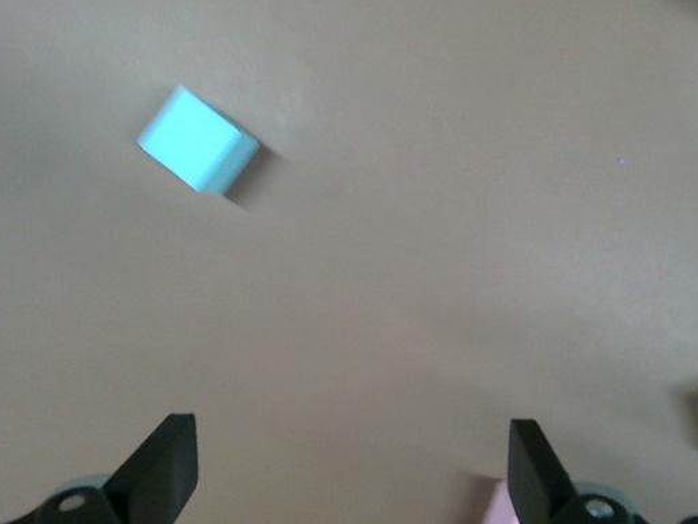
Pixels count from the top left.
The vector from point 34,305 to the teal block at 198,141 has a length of 0.236m.
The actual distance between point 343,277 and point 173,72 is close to 0.241m.
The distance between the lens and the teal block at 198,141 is 0.428m.
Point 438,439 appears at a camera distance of 0.497m.
